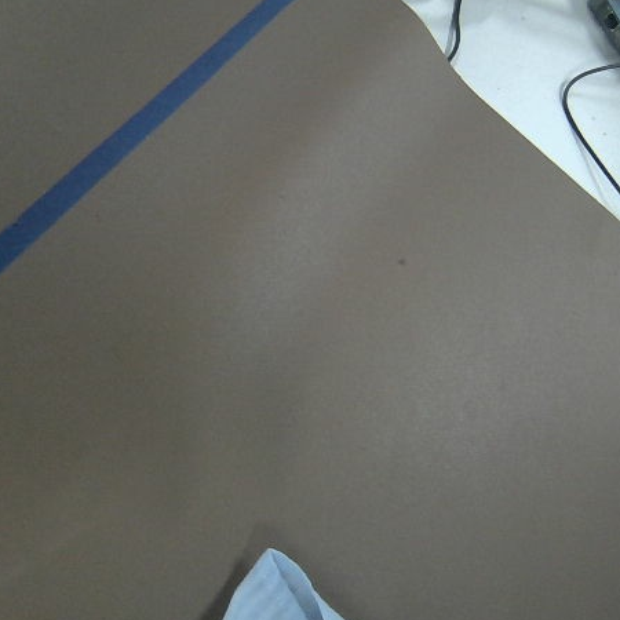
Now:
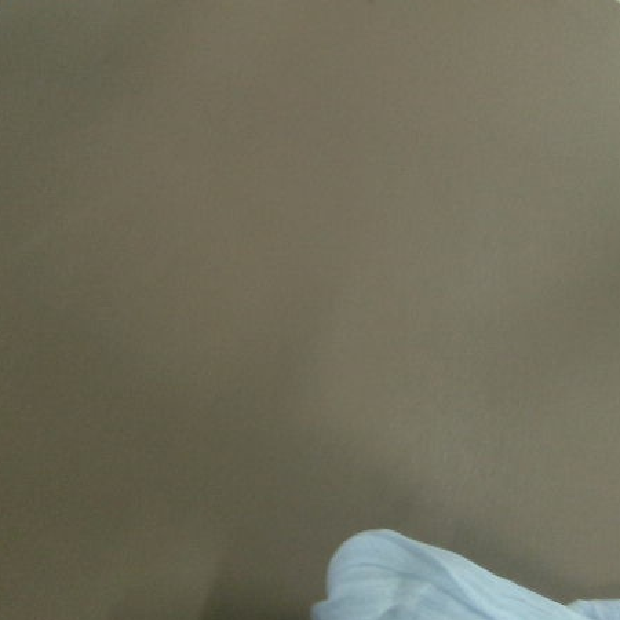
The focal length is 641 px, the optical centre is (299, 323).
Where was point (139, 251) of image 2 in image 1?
out of view
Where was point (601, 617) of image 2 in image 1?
out of view
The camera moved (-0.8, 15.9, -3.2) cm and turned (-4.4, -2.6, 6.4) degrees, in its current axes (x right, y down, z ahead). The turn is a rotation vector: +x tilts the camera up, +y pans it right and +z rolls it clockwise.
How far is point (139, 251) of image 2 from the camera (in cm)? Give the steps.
Same point in image 1: out of view, so can't triangulate
Depth by eye ≈ 21.2 cm
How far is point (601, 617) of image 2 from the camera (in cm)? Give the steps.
Same point in image 1: out of view, so can't triangulate
Depth by eye ≈ 21.2 cm
